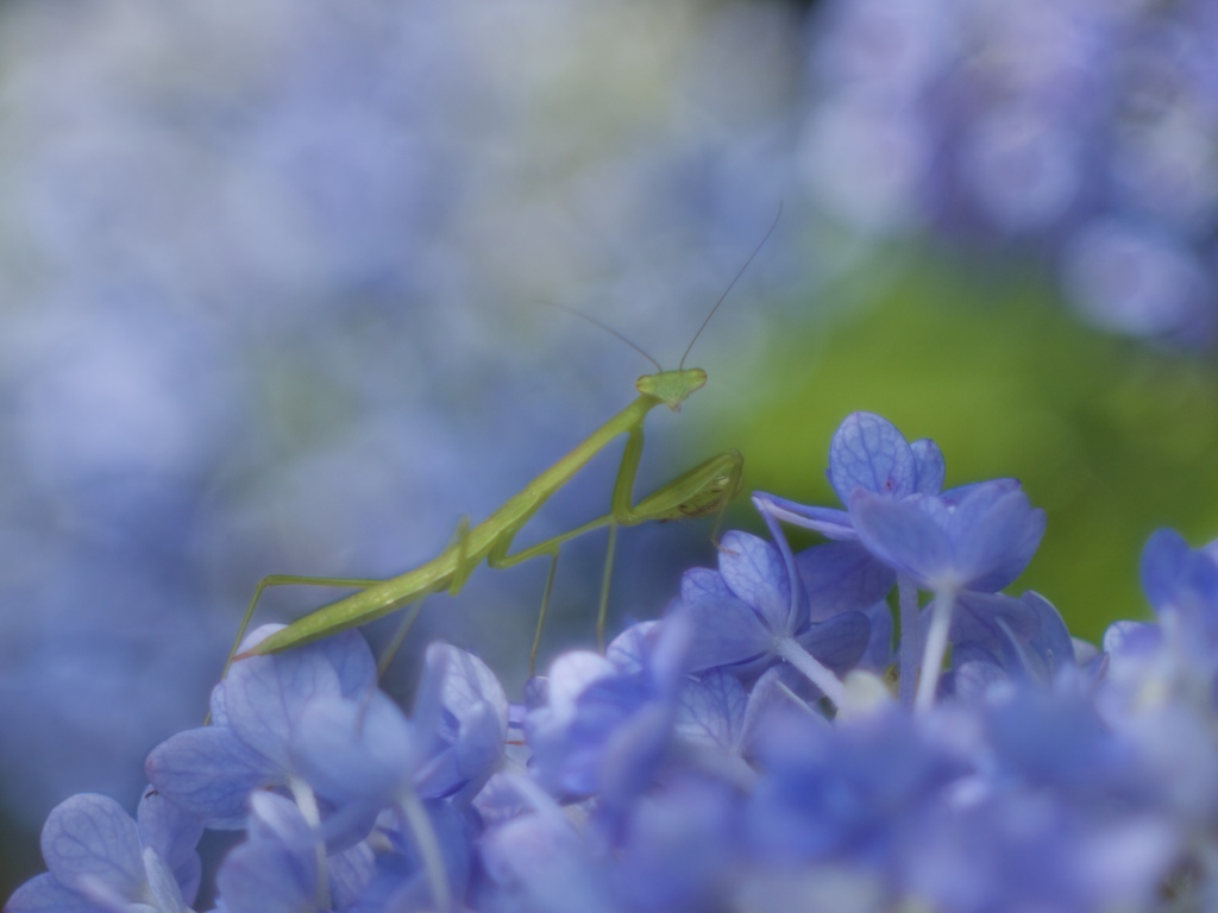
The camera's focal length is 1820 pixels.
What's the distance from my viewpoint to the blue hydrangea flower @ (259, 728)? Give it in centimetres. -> About 22.1 centimetres.
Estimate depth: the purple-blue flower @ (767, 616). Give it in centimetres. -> Approximately 22.4 centimetres.
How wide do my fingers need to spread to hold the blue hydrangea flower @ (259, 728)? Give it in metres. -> Approximately 0.030 metres.
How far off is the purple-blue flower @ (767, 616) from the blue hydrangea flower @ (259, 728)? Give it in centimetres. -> Looks like 6.3 centimetres.
